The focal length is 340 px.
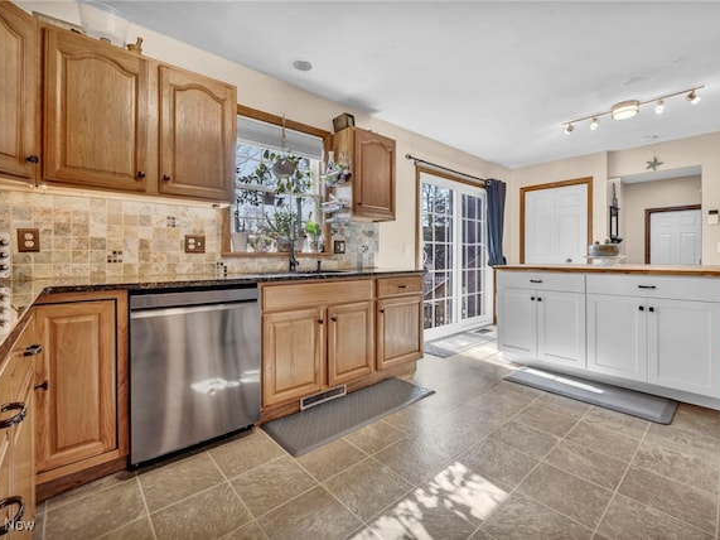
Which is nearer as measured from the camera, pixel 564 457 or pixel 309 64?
pixel 564 457

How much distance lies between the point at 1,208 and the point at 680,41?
431cm

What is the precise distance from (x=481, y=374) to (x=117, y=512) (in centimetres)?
267

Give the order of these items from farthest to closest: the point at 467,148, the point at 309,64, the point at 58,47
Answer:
the point at 467,148
the point at 309,64
the point at 58,47

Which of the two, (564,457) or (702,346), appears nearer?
(564,457)

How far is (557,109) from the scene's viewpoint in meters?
3.45

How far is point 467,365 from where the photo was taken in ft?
11.0

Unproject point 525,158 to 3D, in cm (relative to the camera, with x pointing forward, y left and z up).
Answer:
(510, -250, 168)

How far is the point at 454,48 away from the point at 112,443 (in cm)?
315

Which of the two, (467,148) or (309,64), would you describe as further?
(467,148)

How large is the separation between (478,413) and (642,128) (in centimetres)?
392

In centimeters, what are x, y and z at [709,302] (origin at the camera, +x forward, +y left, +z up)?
(224, -235, -22)

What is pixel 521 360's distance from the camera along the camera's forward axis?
10.8ft

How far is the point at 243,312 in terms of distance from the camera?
2.03m

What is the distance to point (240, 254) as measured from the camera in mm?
2604

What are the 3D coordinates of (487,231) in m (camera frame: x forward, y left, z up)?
(5.25, -1.98, 0.59)

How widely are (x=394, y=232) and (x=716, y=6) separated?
2.81 metres

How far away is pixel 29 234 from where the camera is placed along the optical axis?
1.88 meters

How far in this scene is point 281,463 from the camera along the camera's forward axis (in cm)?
182

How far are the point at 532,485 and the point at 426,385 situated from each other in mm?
1255

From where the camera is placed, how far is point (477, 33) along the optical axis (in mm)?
2268

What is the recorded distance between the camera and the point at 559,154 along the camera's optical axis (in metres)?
4.87

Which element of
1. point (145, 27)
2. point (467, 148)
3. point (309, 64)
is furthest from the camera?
point (467, 148)
